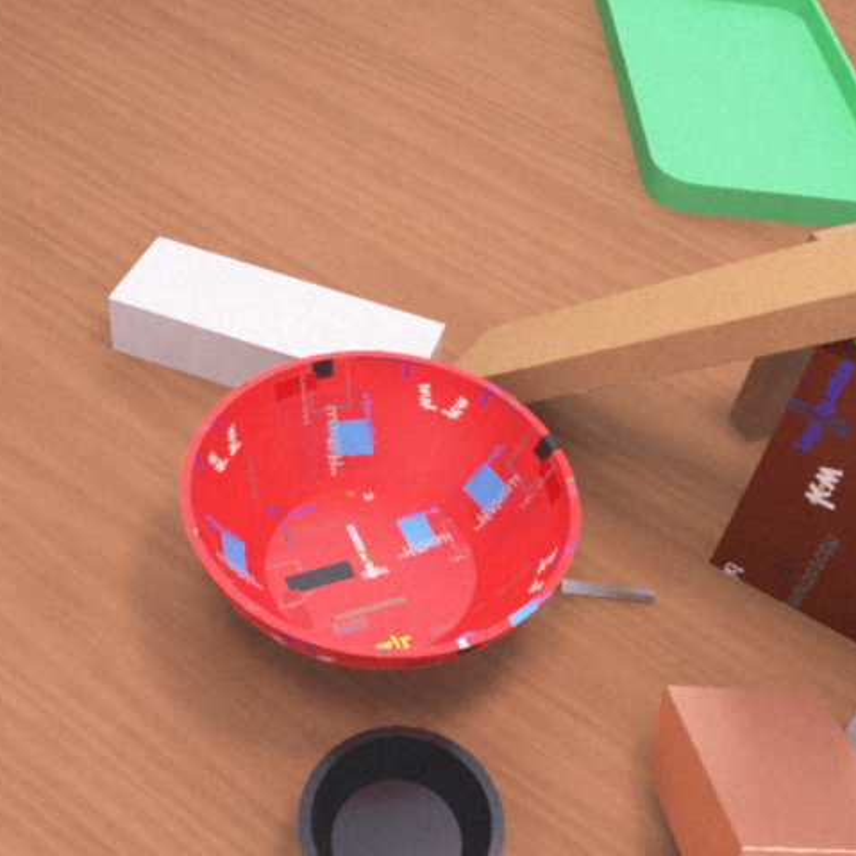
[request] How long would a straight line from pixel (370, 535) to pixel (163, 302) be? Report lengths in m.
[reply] 0.154
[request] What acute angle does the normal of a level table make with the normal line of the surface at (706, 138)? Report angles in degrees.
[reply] 0
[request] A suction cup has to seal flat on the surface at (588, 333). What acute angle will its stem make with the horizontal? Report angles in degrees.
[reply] 46
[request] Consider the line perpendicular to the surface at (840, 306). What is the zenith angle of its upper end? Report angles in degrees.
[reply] 90
